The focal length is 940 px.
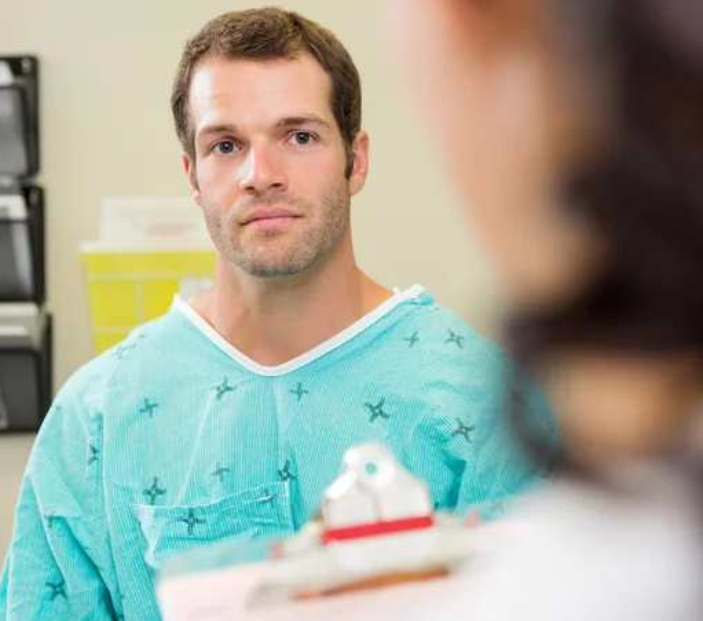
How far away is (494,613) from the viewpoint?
314 millimetres

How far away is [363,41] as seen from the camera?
2.14 m

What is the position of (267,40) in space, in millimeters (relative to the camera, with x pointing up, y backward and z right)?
(360, -1262, -112)

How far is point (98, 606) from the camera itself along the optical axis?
1246mm

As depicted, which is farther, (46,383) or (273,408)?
(46,383)

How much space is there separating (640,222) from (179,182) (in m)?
1.98

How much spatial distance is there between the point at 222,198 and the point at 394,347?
31 centimetres

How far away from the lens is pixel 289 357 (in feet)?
4.26

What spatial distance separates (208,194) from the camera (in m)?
1.30

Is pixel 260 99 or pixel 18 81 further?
pixel 18 81

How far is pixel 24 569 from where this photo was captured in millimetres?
1245

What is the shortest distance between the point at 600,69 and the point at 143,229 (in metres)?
1.94

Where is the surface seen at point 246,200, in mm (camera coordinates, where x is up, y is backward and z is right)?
(146, -1248, -138)

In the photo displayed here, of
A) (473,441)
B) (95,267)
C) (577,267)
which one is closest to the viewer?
(577,267)

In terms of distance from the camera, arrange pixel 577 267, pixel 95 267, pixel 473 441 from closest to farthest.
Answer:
pixel 577 267 < pixel 473 441 < pixel 95 267

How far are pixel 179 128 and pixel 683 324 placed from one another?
1.18 metres

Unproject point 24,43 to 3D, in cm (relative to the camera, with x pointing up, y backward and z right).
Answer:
(61, -217, -75)

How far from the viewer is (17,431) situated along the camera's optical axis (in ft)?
7.42

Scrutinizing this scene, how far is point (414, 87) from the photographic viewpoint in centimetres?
32

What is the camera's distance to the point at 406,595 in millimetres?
394

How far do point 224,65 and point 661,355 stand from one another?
1.08 meters

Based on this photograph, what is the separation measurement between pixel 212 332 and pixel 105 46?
1.10 m

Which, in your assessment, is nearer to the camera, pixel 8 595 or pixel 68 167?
pixel 8 595
